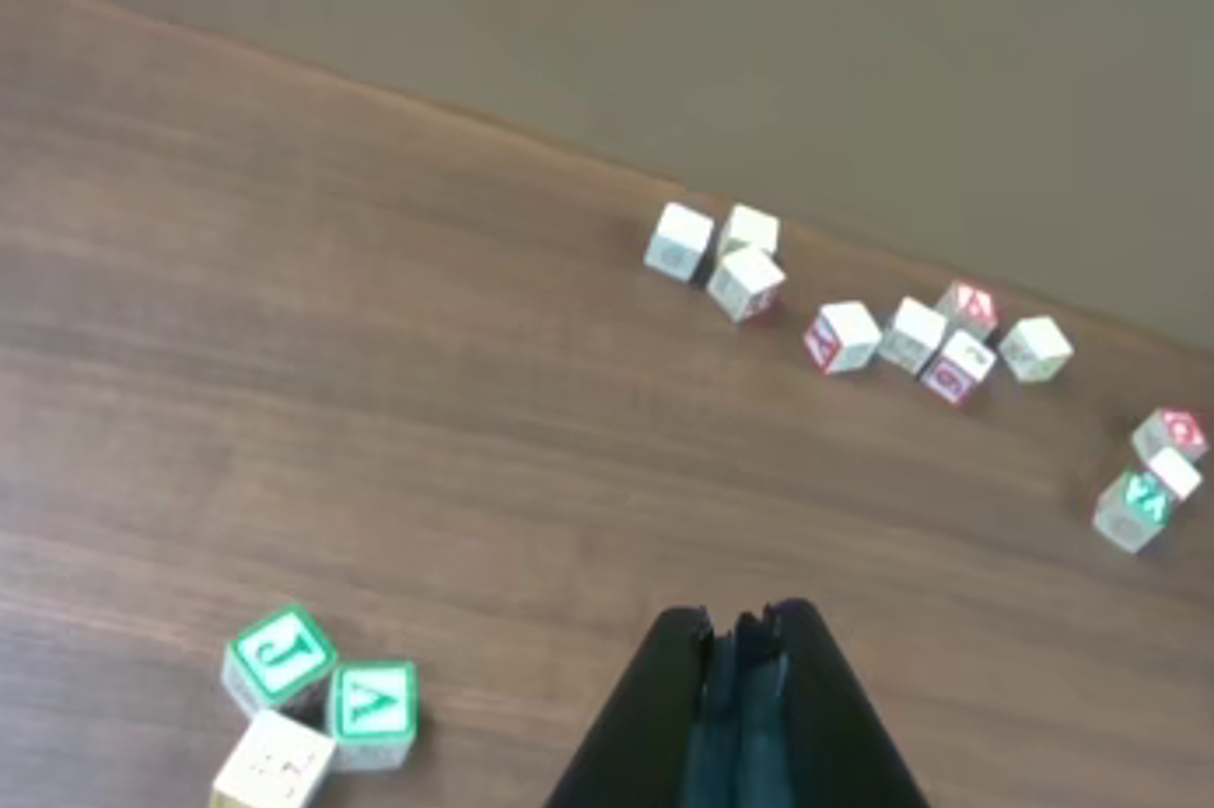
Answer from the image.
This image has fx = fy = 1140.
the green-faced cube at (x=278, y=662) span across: 0.04 m
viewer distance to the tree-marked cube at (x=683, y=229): 0.68 m
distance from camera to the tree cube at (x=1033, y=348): 0.73 m
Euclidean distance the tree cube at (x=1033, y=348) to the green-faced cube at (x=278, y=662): 0.48 m
